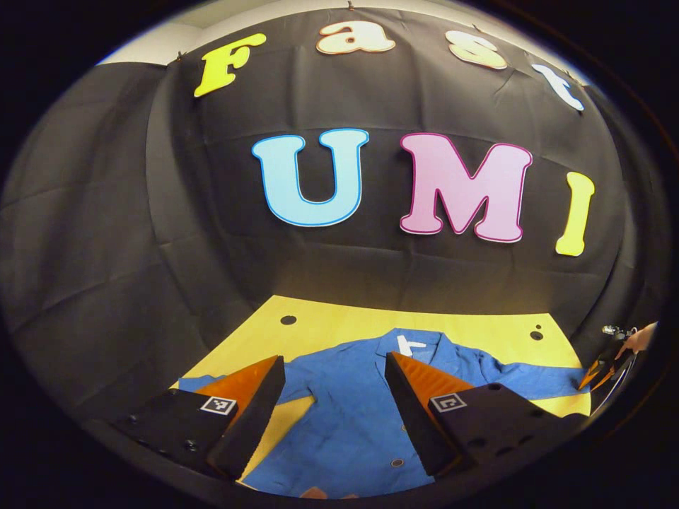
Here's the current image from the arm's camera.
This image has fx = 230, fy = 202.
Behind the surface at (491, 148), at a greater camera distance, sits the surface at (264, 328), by 27.3 centimeters.
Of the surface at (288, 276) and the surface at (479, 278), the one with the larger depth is the surface at (288, 276).
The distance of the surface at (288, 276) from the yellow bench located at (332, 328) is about 25.7 centimeters.
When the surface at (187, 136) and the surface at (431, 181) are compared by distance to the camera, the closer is the surface at (431, 181).
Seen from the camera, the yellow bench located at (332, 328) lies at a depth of 68.0 centimeters.
